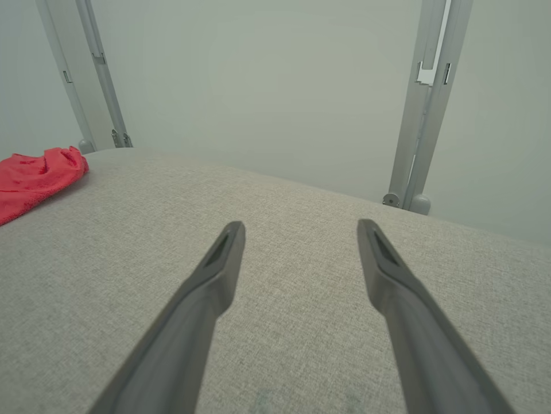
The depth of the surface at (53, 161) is 41.8 centimetres.
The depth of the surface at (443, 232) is 29.0 centimetres.
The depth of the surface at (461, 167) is 54.0 centimetres.
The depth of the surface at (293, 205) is 33.5 centimetres.
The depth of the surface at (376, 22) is 50.0 centimetres.
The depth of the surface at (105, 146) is 106.2 centimetres.
